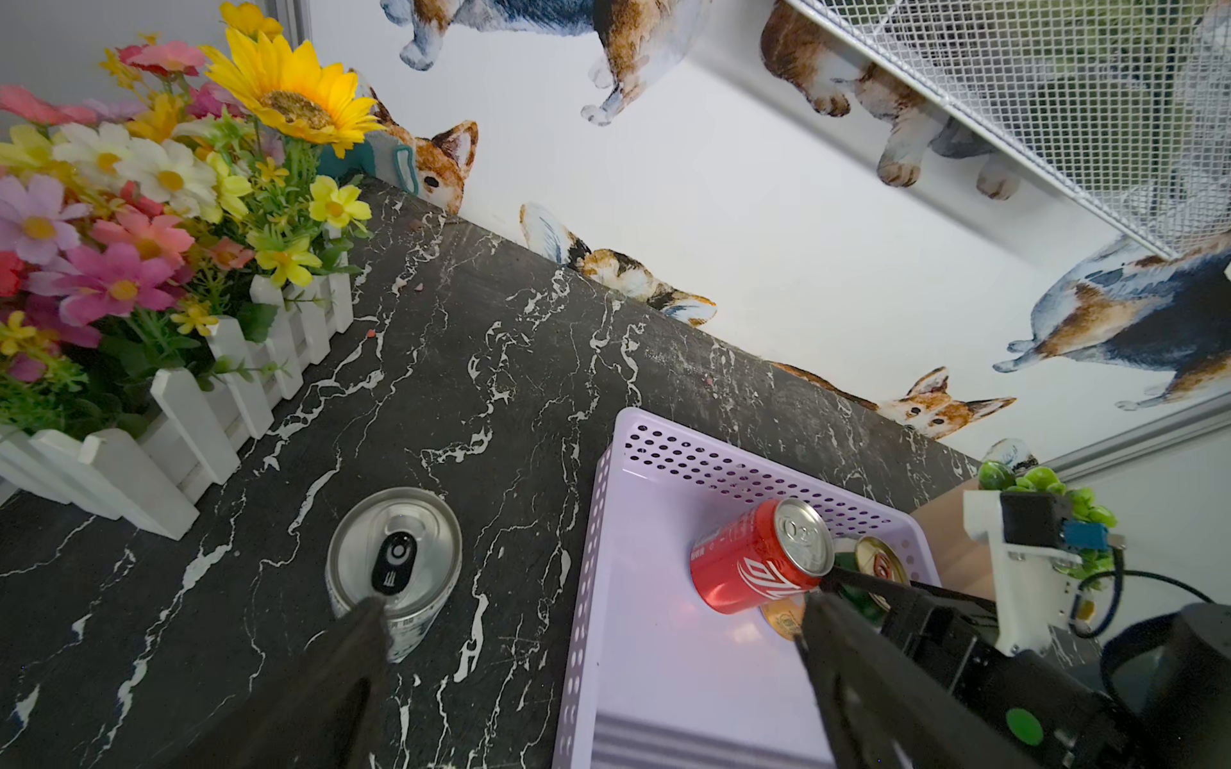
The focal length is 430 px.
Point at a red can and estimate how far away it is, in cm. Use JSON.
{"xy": [767, 556], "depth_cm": 32.1}
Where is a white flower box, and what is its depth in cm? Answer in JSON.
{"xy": [143, 479], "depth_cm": 22.5}
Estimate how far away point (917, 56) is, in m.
0.28
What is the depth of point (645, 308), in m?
0.58
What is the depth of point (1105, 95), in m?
0.29
